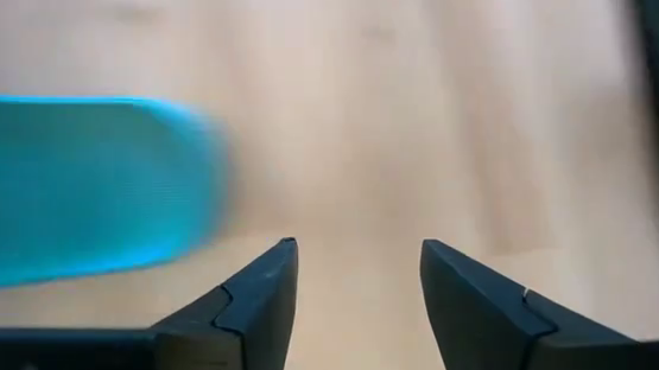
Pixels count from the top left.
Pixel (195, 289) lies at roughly 20.3 cm from the camera.
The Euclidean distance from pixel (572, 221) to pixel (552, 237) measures 1.3 cm.
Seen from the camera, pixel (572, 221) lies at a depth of 19.4 cm.
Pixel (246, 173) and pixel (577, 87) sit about 17.4 cm from each other.
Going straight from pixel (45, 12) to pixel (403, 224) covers 22.3 cm.
